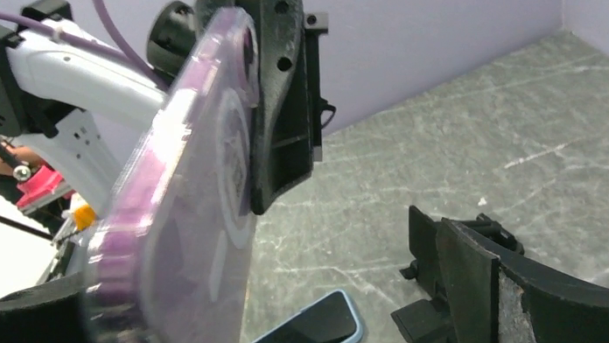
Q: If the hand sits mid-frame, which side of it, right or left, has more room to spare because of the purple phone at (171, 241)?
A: Right
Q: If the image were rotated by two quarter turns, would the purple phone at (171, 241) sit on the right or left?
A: Right
